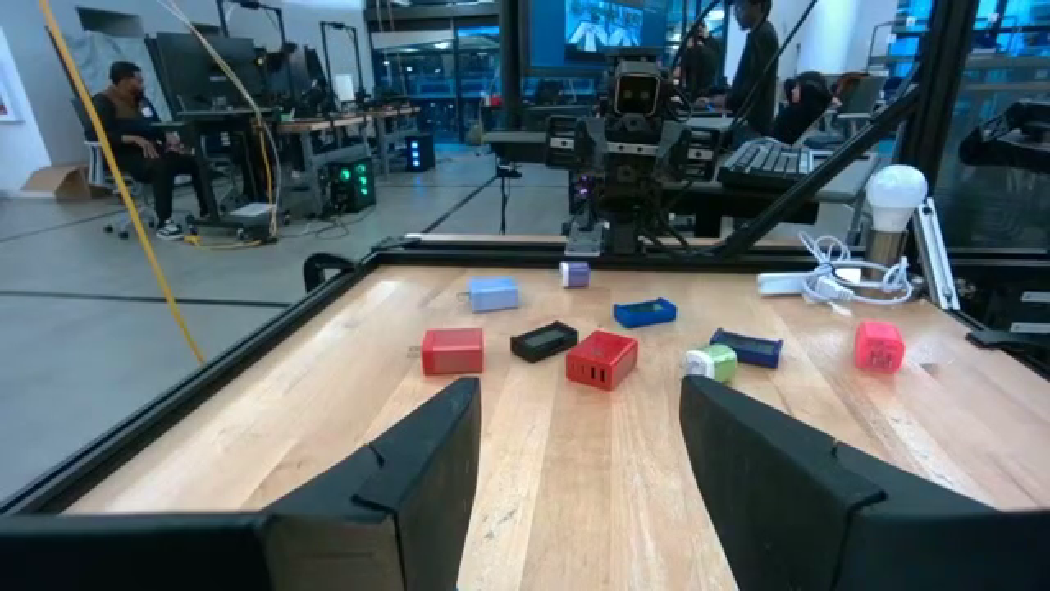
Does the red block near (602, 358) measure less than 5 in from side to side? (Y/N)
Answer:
Y
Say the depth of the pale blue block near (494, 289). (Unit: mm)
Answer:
approximately 631 mm
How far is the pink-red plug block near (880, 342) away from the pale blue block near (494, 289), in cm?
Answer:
approximately 39.2 cm
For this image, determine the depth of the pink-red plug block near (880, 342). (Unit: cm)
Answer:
approximately 46.9 cm
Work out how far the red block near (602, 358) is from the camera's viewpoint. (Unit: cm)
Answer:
approximately 46.1 cm
